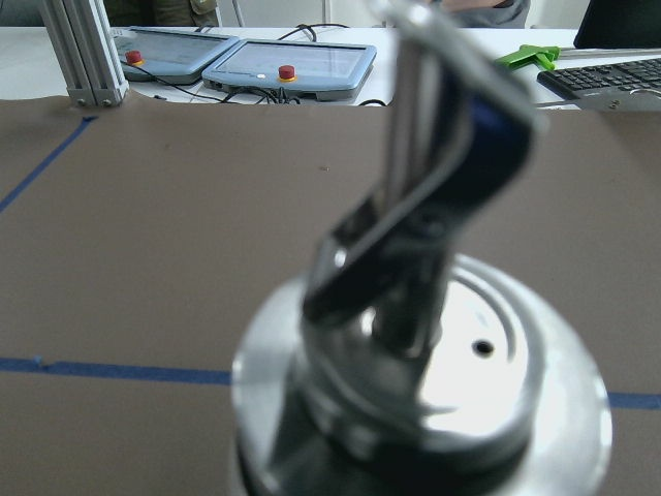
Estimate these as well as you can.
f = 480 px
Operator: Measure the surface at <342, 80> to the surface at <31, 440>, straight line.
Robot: 730 millimeters
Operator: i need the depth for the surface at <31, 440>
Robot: 265 millimeters
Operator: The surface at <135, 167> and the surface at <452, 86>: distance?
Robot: 461 millimeters
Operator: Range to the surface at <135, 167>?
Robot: 490 millimeters
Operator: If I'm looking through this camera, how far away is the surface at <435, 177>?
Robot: 99 millimeters
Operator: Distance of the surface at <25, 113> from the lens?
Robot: 593 millimeters
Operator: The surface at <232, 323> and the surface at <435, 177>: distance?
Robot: 256 millimeters
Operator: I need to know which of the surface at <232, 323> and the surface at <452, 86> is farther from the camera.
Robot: the surface at <232, 323>
